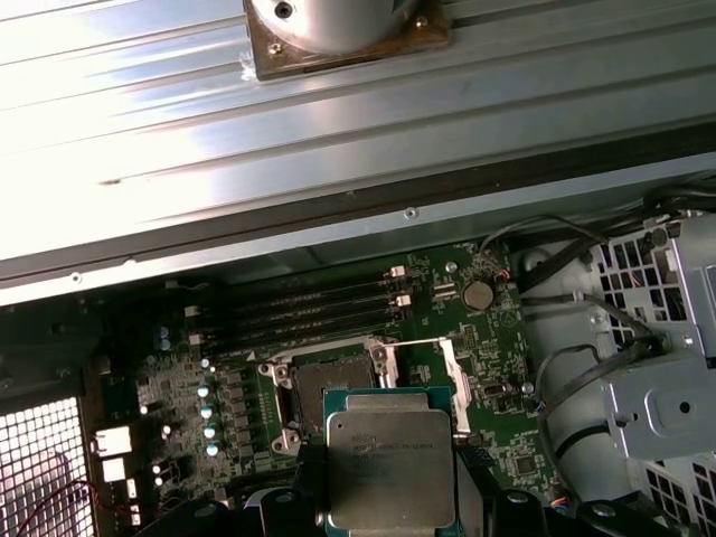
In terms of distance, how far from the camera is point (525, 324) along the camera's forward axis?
318 mm

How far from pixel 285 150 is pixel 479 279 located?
0.573 feet

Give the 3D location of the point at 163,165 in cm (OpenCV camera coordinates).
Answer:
(-15.1, -8.5, 34.2)

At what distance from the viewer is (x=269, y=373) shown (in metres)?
0.32

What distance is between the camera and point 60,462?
264 mm

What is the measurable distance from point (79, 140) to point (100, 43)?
0.08 m

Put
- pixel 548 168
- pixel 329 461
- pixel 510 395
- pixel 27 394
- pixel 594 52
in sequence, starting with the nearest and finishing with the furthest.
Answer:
1. pixel 329 461
2. pixel 548 168
3. pixel 27 394
4. pixel 510 395
5. pixel 594 52

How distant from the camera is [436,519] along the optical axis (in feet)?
0.47

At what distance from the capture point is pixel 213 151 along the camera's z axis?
0.34 m

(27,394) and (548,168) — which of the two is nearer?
(548,168)

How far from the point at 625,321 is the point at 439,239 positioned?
13.1cm

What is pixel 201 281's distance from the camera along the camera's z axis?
304 mm

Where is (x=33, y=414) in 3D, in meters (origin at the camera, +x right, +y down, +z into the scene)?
(-0.185, 0.080, 0.249)

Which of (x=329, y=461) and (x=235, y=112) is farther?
(x=235, y=112)

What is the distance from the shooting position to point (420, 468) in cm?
14.7

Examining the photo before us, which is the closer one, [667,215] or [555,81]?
[667,215]

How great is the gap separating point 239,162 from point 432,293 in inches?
6.96

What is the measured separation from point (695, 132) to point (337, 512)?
0.660ft

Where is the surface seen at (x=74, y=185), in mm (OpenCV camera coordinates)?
(-223, -70, 343)

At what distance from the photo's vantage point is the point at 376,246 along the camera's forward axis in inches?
11.34

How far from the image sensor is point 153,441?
12.44 inches

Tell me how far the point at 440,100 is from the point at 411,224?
19.9 cm

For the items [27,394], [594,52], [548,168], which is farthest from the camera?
[594,52]
